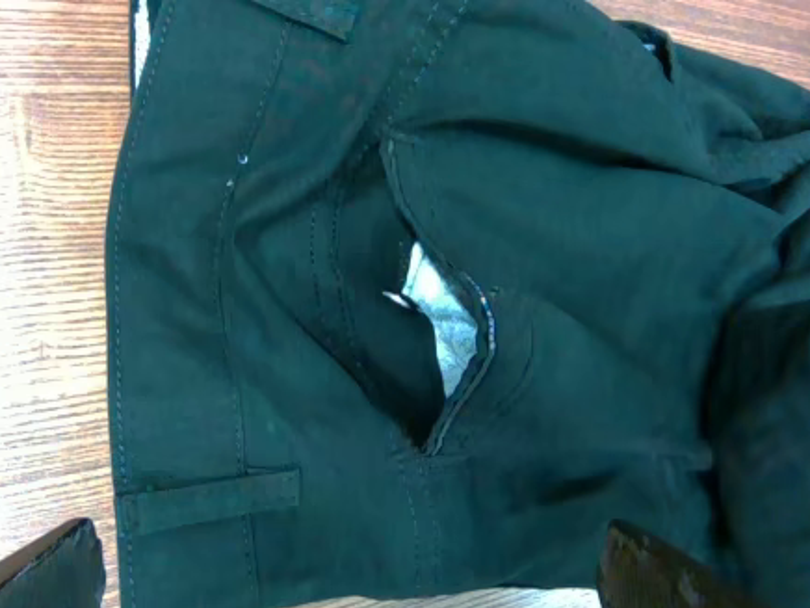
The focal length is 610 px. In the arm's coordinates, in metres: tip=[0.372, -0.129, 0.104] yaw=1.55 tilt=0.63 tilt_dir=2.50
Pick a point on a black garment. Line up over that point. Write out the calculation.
Black garment: pixel (682, 233)
Where the gripper would land: (240, 466)
Error right in the image ≈ 0.195 m
Error up in the image ≈ 0.087 m
Image right, in the arm's axes = (cos(yaw), sin(yaw)) = (cos(1.55), sin(1.55)) = (0.021, 1.000)
Image up, in the arm's axes = (-sin(yaw), cos(yaw)) = (-1.000, 0.021)
Move = error right · image right + error up · image up = 0.195 · (0.021, 1.000) + 0.087 · (-1.000, 0.021) = (-0.083, 0.197) m
Goal = tip + move = (0.372, -0.129) + (-0.083, 0.197) = (0.289, 0.068) m
Length of the move = √((-0.083)² + 0.197²) = 0.214 m
Already lined up (within 0.02 m)? 0.214 ≥ 0.02, so no
